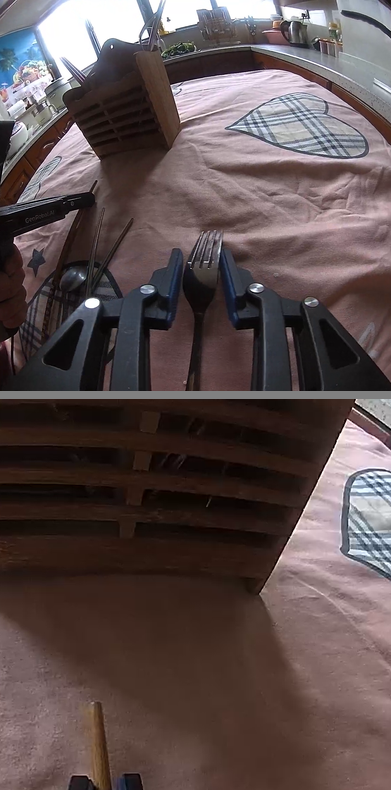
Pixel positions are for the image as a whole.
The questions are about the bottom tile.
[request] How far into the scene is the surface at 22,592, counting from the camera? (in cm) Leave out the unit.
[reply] 17
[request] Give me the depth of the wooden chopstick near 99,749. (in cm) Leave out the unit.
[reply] 13
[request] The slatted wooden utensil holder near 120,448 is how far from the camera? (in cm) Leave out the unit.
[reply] 14
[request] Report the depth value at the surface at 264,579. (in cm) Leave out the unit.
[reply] 21
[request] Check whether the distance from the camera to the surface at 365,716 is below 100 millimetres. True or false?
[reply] false
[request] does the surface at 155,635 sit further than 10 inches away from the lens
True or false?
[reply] false
